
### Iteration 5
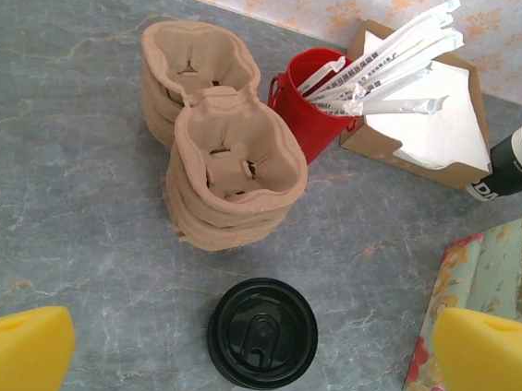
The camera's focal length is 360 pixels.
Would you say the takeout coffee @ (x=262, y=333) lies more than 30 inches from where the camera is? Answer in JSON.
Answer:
{"estimate": false}

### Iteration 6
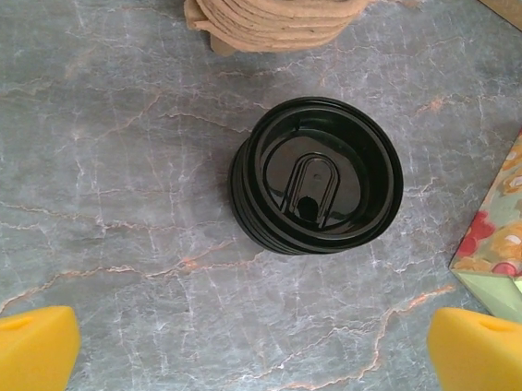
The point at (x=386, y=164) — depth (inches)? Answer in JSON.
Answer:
{"estimate_in": 8.6}

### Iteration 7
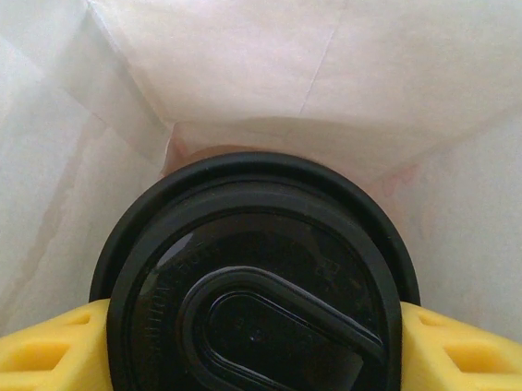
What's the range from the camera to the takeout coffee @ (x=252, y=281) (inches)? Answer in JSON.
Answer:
{"estimate_in": 3.3}
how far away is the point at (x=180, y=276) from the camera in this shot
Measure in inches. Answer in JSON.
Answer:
{"estimate_in": 3.3}
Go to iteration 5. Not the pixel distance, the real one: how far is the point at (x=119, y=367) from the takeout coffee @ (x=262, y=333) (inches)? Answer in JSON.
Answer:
{"estimate_in": 5.2}
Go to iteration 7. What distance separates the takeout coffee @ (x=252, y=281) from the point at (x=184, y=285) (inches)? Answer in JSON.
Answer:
{"estimate_in": 0.6}
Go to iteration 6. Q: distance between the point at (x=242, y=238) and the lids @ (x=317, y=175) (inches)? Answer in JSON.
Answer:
{"estimate_in": 2.8}
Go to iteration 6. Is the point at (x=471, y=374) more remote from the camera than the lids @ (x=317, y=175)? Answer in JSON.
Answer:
{"estimate": false}
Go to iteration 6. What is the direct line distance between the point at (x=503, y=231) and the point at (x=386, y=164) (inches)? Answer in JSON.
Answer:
{"estimate_in": 6.6}
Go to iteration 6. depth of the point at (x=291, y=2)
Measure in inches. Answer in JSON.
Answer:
{"estimate_in": 7.3}
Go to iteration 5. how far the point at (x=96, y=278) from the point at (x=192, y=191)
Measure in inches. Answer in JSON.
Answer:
{"estimate_in": 5.8}
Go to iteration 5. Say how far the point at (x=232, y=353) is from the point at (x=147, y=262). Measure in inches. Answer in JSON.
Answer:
{"estimate_in": 4.9}
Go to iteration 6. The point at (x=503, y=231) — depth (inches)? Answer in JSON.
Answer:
{"estimate_in": 12.3}
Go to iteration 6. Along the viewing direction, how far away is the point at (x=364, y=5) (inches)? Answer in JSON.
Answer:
{"estimate_in": 8.2}
